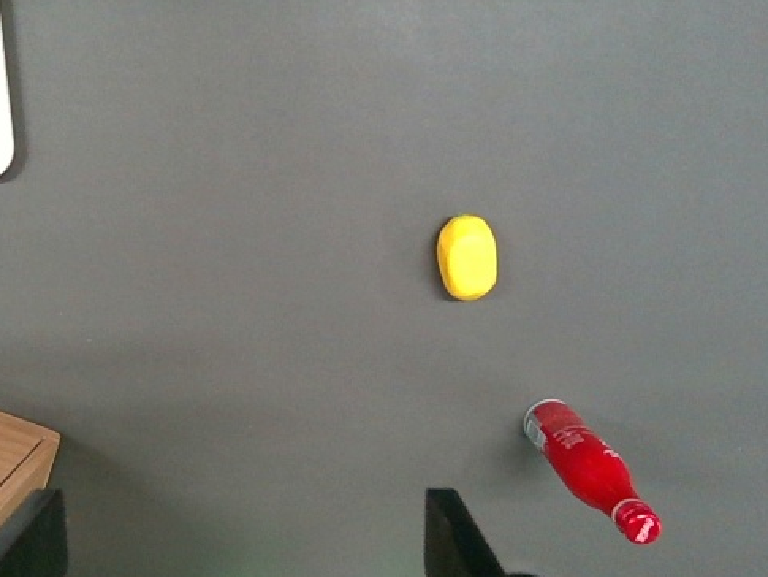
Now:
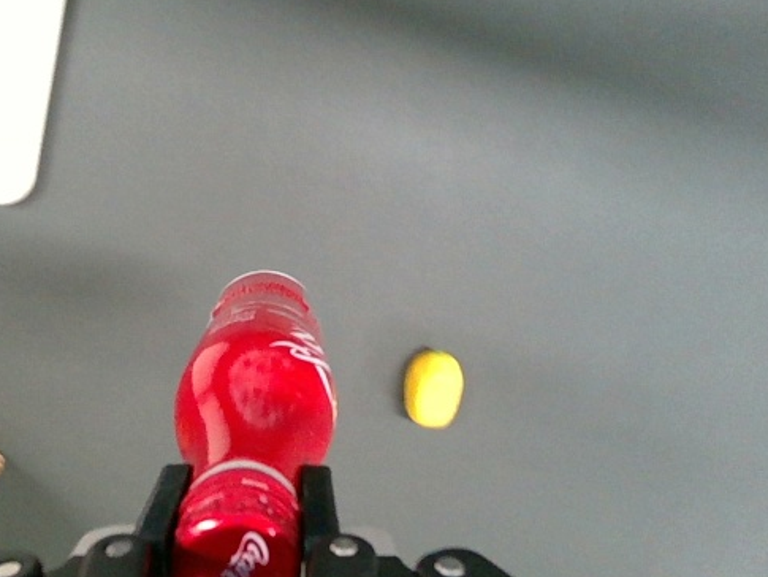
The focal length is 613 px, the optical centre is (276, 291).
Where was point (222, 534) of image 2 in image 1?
moved
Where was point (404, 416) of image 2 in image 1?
[448, 298]
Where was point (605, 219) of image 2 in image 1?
[609, 24]
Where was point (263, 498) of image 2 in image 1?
moved
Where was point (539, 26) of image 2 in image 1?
out of view
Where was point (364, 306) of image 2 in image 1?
[371, 190]
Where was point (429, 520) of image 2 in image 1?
[511, 409]
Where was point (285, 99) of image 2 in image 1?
out of view
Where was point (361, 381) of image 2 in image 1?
[391, 271]
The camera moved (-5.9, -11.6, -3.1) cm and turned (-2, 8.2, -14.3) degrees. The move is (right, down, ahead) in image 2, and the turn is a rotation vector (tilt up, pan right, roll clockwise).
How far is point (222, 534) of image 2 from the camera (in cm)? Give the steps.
In image 1: it moved, so can't triangulate
Depth by eye ≈ 10.5 cm
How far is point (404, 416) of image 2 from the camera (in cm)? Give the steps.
In image 1: (448, 298)
Lens distortion: small
Without the rotation = (448, 298) rotated by (2, -8.2, 14.3) degrees = (353, 307)
Disparity in y = 307 − 416 = -109 px
Pixels from centre = 307 − 291 = 16 px
Depth = (focal length × move down − pixels from centre × move ahead) ÷ disparity = (613 × (-11.6) − 16 × (-3.1)) ÷ (-109) = (-7110.8 − (-49.6)) ÷ (-109) = -7061.2 ÷ (-109) = 64.8 cm
